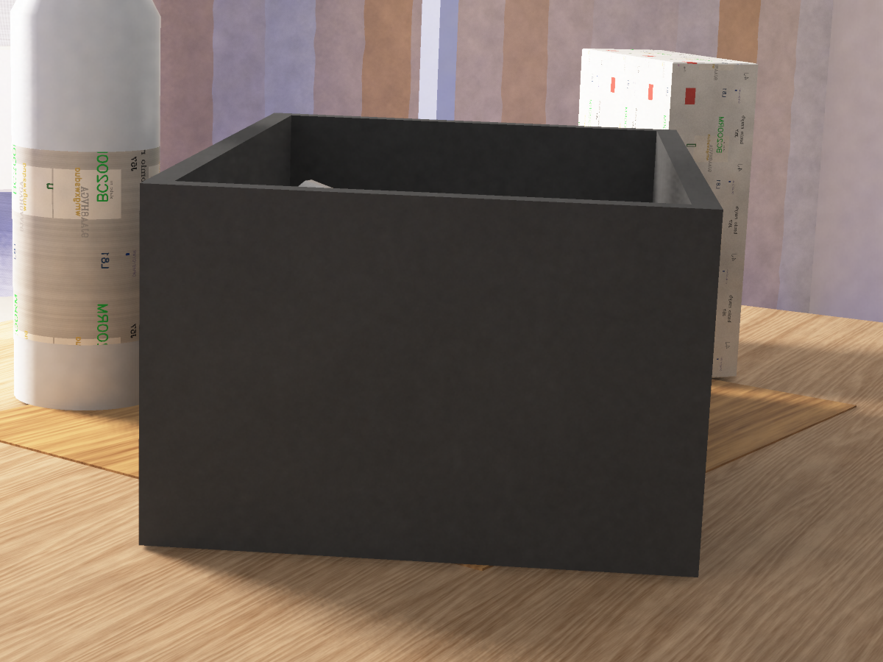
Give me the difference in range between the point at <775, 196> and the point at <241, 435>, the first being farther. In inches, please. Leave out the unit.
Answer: 176.1
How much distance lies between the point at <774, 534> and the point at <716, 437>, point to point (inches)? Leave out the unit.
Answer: 7.2
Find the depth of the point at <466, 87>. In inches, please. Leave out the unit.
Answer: 190.9
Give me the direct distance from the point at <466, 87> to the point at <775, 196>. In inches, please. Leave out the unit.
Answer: 41.1
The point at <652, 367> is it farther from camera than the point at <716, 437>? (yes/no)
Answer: No.
